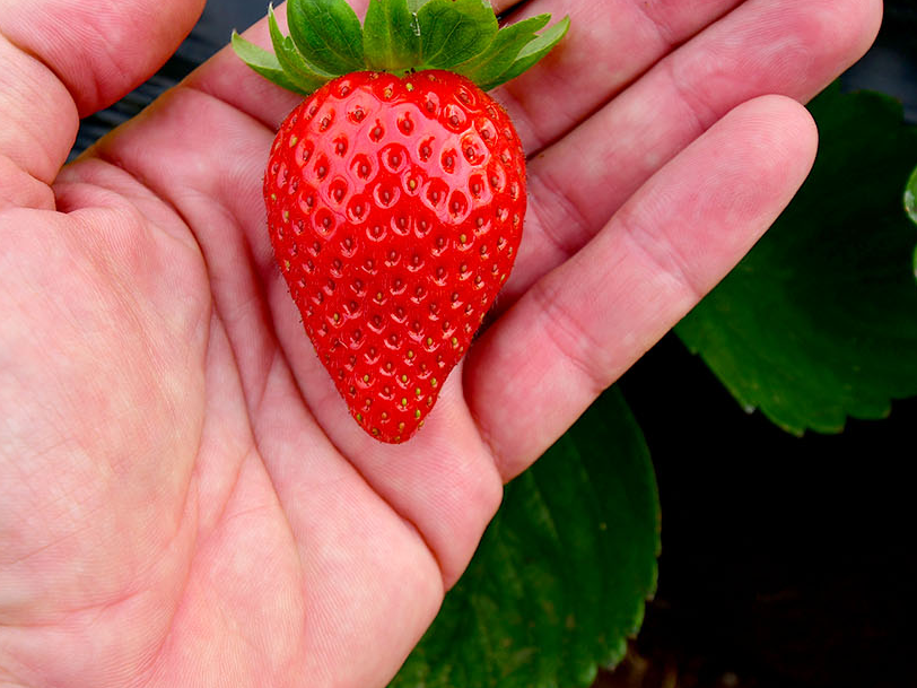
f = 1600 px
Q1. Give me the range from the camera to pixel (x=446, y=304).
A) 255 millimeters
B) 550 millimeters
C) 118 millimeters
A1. A

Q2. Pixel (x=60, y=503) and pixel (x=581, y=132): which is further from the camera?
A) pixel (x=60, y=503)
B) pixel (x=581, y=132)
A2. B

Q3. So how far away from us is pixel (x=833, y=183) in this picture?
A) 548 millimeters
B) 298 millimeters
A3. B

